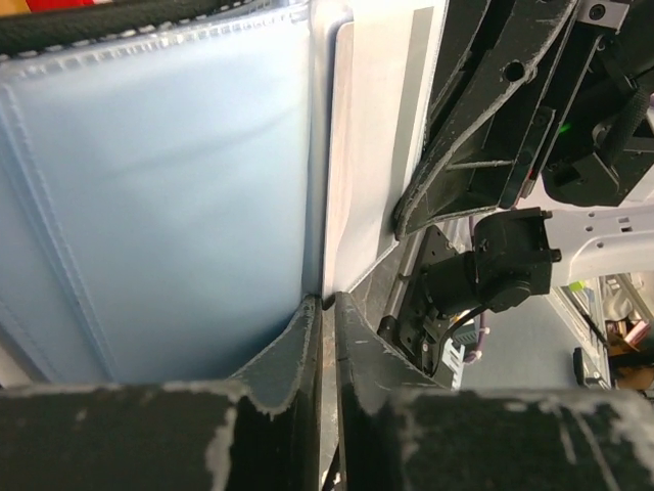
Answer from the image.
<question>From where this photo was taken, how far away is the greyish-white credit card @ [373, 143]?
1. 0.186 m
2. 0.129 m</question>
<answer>2. 0.129 m</answer>
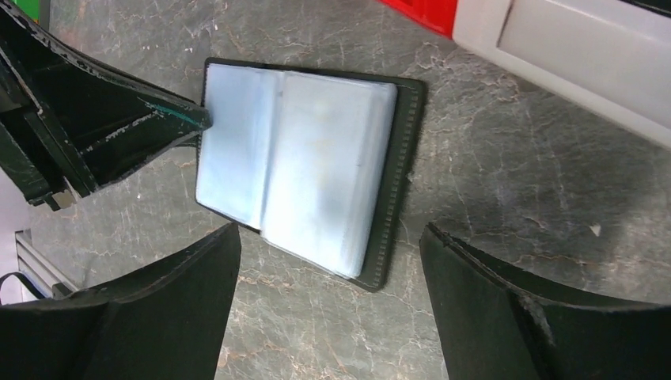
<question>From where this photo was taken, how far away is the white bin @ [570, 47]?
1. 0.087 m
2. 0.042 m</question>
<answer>1. 0.087 m</answer>
